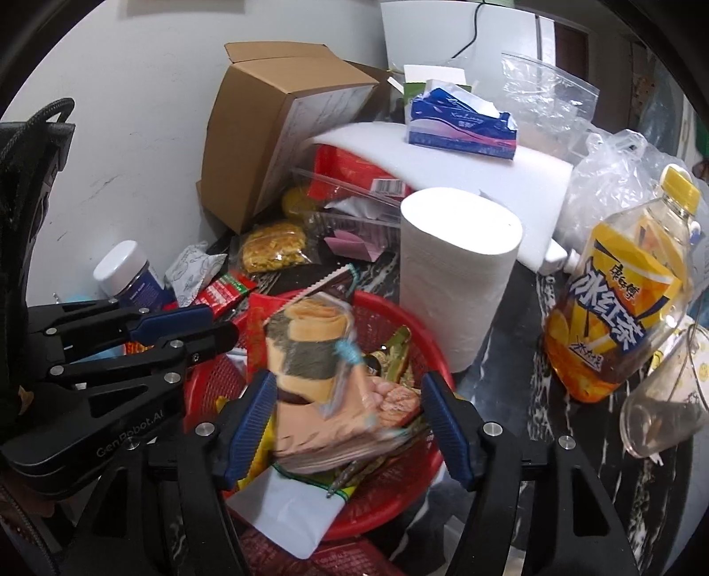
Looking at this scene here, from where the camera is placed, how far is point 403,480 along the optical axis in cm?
11.9

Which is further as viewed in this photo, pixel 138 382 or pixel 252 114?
pixel 252 114

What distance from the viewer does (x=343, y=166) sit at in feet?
1.036

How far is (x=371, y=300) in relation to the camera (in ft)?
0.658

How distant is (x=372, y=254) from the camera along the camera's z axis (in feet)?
1.002

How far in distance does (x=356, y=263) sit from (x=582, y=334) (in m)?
0.247

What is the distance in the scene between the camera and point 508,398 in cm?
18.8

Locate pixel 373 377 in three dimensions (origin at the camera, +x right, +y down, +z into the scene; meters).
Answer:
(0.013, 0.039, 0.140)

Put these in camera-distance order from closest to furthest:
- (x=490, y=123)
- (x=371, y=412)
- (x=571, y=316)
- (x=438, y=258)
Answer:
(x=371, y=412) → (x=438, y=258) → (x=571, y=316) → (x=490, y=123)

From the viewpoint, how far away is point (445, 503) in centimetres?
14.5

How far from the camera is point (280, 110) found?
20.7 cm

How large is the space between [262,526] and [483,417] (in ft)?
0.569

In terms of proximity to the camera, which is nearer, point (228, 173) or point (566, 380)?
point (566, 380)

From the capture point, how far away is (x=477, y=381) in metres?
0.204

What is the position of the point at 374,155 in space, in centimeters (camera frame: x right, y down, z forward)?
(2.6, -15.1, 25.1)

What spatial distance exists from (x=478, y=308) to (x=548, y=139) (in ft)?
1.272

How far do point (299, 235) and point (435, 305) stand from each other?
0.223 metres
